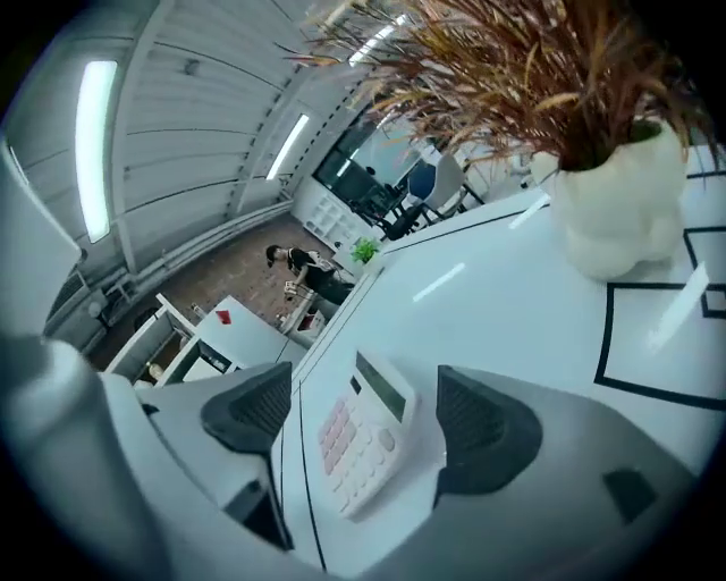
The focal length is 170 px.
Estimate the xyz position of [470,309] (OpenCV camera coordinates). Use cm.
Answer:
(10.8, 2.7, 15.3)

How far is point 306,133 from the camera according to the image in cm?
268.6

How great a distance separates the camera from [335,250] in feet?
14.230

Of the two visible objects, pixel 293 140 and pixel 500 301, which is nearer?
pixel 500 301

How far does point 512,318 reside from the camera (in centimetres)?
11.0

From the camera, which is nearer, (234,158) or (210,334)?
(210,334)

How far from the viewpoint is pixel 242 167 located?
2036mm

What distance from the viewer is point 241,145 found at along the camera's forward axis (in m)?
1.678

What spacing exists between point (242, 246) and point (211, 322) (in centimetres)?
186.1

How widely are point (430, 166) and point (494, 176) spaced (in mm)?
967

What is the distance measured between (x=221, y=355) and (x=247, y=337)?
1.047ft

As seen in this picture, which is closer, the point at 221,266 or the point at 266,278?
the point at 221,266

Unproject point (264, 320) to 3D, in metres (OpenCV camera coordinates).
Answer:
(-1.430, 0.568, 2.309)

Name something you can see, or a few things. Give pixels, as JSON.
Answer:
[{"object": "white pot", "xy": [619, 215]}, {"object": "calculator", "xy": [363, 438]}]

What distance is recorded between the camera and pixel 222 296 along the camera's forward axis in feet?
6.684

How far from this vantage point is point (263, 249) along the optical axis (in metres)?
3.010

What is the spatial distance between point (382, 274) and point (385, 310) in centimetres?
14.6

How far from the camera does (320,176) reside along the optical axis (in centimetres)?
387.2
